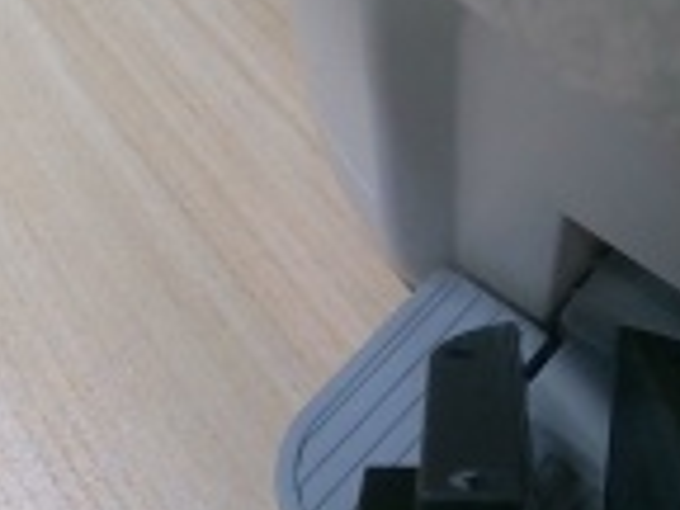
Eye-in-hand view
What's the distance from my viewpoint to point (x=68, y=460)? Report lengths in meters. 0.127
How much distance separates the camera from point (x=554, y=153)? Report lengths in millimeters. 83
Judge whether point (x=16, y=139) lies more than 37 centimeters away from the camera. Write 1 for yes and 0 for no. 0
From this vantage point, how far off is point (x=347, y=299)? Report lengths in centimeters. 13.7
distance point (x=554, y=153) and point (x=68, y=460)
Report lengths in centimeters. 7.5
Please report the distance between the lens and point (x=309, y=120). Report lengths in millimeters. 154
